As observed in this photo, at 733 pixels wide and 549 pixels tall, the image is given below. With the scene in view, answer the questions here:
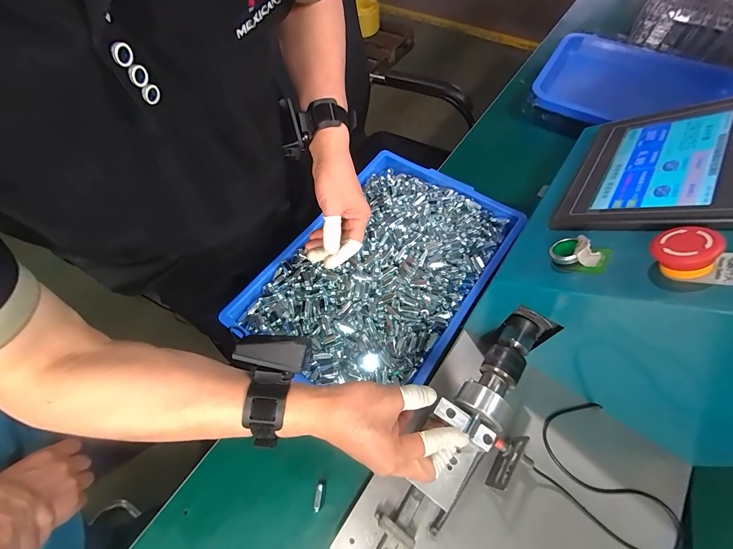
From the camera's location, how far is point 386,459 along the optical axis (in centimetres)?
28.4

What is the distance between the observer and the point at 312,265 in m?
0.49

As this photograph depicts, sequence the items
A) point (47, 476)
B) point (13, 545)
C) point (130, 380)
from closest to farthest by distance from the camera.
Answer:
point (130, 380) < point (13, 545) < point (47, 476)

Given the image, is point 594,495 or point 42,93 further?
point 594,495

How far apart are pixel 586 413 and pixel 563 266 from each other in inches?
8.57

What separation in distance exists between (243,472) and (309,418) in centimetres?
19.6

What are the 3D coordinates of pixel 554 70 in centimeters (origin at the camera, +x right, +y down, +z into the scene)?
(43.4, -47.3, 74.7)

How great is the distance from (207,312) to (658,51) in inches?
44.83

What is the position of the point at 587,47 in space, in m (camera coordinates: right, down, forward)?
(0.533, -0.549, 0.780)

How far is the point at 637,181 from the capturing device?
1.088 feet

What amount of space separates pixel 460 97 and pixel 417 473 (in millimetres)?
1018

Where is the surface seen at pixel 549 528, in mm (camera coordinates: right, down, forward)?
(199, 276, 351)

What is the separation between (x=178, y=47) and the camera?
20.5 centimetres

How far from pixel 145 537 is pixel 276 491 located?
15.4 centimetres

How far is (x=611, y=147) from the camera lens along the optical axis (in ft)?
1.27

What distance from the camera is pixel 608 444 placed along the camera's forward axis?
38.1cm

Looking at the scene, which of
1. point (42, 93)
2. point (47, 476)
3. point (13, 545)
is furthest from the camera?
point (47, 476)

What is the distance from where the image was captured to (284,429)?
29.0 cm

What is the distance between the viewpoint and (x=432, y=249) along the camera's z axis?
0.48 meters

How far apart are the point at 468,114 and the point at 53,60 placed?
1.04m

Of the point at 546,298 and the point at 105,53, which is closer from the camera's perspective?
the point at 105,53

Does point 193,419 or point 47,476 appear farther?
point 47,476

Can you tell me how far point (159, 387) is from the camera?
0.28m
